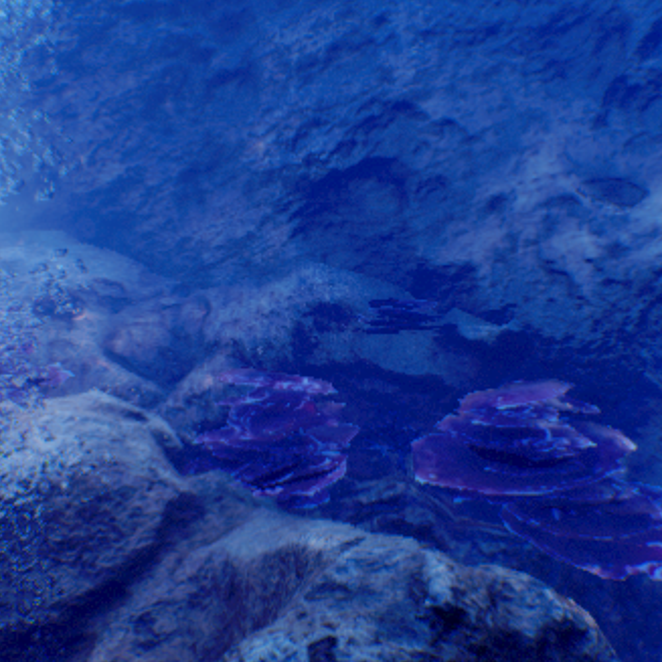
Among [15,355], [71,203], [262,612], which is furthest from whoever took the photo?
[71,203]

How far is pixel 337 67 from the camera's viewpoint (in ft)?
22.6

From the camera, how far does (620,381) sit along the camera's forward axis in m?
5.85

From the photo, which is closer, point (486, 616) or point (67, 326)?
point (486, 616)

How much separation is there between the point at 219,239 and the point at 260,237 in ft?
1.84

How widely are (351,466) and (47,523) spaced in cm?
280

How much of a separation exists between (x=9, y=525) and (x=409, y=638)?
8.09 ft

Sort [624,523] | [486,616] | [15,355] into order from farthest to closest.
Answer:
[15,355] → [624,523] → [486,616]

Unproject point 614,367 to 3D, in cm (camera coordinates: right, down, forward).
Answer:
(253, 32, 584)

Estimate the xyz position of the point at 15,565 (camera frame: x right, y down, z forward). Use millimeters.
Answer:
(-1864, 1378, 3837)

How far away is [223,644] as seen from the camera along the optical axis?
3.85 m

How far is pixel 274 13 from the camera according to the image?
7.01m

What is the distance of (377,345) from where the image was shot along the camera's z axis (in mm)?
6680

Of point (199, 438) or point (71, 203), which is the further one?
point (71, 203)

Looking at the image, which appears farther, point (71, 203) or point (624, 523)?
point (71, 203)

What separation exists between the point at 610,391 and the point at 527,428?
137cm

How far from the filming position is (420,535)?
190 inches

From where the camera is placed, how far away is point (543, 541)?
4770mm

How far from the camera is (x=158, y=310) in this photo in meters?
7.29

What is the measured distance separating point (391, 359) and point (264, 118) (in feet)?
9.79

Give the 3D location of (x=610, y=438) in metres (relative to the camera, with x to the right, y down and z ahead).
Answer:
(2.20, 0.84, 5.16)

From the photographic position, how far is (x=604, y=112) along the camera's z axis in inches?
263

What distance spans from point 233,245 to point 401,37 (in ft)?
9.48
